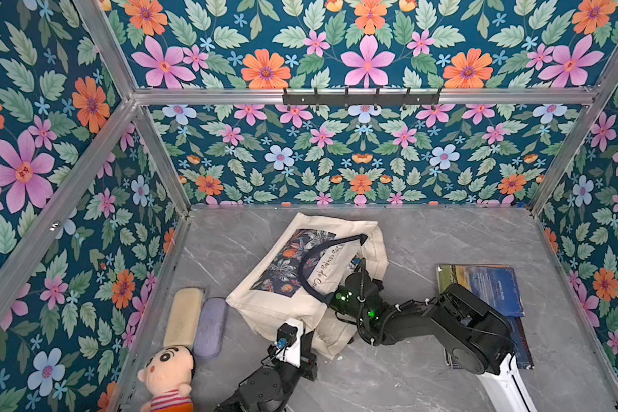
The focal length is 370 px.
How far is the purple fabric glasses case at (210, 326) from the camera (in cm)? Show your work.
Endpoints: (204, 358), (217, 295)
Physical span ≈ 16.1 cm
Span in pixels = √((217 − 204)² + (358 − 295)²) = 64 px
Distance from the camera = focal length × physical span / span in pixels = 370 × 16.1 / 64 = 93.1 cm
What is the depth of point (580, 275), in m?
1.064
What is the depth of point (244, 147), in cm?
109.0
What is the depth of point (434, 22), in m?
0.826
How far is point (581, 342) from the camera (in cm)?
92.9
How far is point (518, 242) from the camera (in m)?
1.140
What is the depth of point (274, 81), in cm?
93.4
